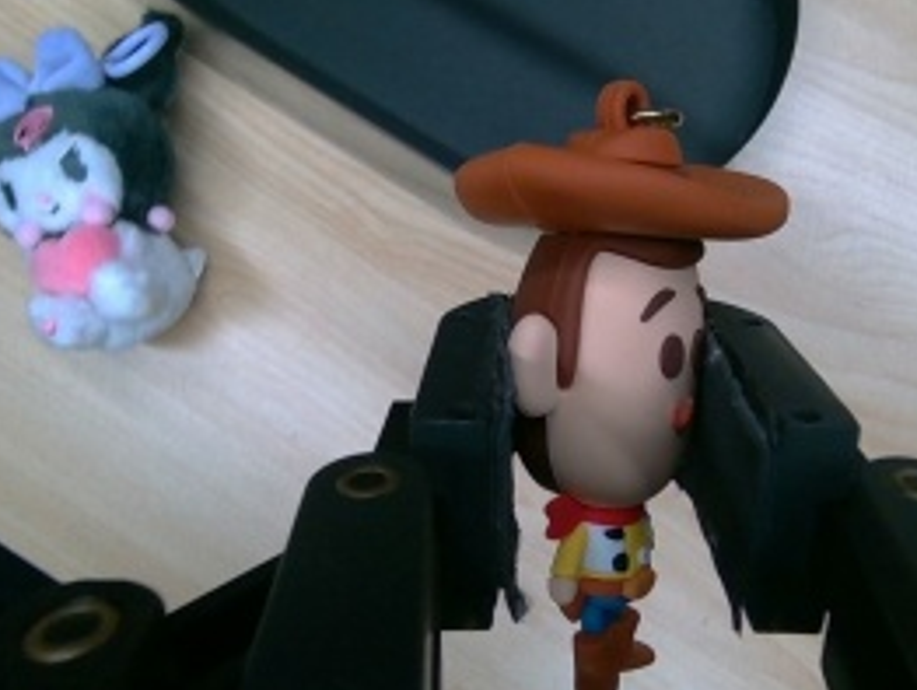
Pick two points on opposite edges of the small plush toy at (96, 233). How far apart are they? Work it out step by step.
Physical span ≈ 11.6 cm
Edge pixels: (65, 28), (114, 350)
Span in the image = √((114 − 65)² + (350 − 28)²) = 326 px
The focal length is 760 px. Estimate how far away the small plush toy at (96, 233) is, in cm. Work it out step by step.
Distance = focal length × physical span ÷ span in the image = 760 × 11.6 ÷ 326 = 27.0 cm
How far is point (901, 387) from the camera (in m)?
0.299
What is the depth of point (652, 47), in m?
0.303
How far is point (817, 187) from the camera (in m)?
0.302
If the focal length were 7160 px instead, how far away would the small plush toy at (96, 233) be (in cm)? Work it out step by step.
Distance = focal length × physical span ÷ span in the image = 7160 × 11.6 ÷ 326 = 254.8 cm
